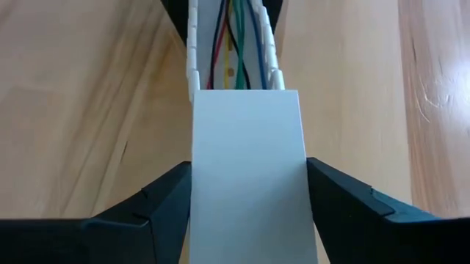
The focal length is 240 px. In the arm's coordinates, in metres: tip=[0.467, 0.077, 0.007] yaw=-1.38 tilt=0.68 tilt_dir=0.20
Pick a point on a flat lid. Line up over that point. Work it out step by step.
Flat lid: pixel (248, 161)
Where the gripper would land: (257, 172)
Offset right in the picture ≈ -0.005 m
Offset up in the picture ≈ 0.003 m
Picture right, in the arm's axes = (cos(yaw), sin(yaw)) = (cos(-1.38), sin(-1.38)) = (0.190, -0.982)
Picture up, in the arm's axes = (-sin(yaw), cos(yaw)) = (0.982, 0.190)
Move = offset right · picture right + offset up · picture up = -0.005 · (0.190, -0.982) + 0.003 · (0.982, 0.190) = (0.002, 0.005) m
Target = tip + move = (0.467, 0.077) + (0.002, 0.005) = (0.469, 0.082) m
Distance to move = √(0.002² + 0.005²) = 0.005 m
Lined up before the move (within 0.02 m)? 0.005 < 0.02, so yes
